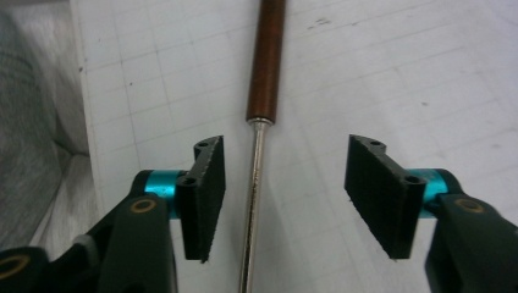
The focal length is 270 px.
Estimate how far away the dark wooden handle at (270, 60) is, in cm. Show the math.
True size ~ 1.5 cm
Edges: (254, 59), (280, 61)
Size in the image = sqrt((280 - 254)**2 + (61 - 59)**2) = 26 px
Distance = focal length * true size / size in the image = 270 * 1.5 / 26 = 15.6 cm
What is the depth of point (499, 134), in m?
0.151
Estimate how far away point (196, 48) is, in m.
0.172
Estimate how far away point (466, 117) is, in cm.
15.5
